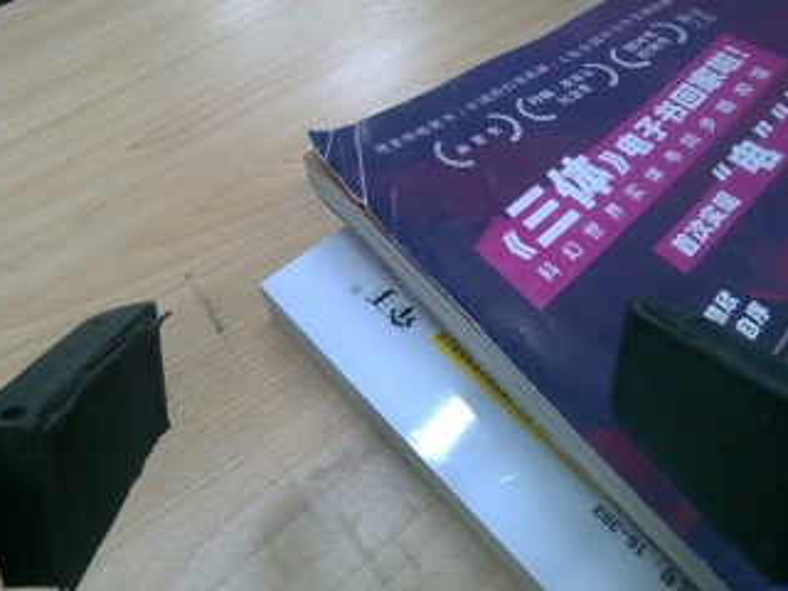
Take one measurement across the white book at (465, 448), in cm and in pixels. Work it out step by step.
Real size: about 2.6 cm
Edge pixels: (429, 484), (505, 410)
Apparent size = sqrt((505 - 429)^2 + (484 - 410)^2) = 106 px
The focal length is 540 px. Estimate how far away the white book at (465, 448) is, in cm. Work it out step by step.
Distance from the camera = focal length * real size / apparent size = 540 * 2.6 / 106 = 13.2 cm
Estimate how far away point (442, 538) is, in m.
0.134
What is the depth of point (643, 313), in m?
0.085
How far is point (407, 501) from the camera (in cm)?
14.0
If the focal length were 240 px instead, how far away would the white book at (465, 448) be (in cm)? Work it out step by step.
Distance from the camera = focal length * real size / apparent size = 240 * 2.6 / 106 = 5.9 cm
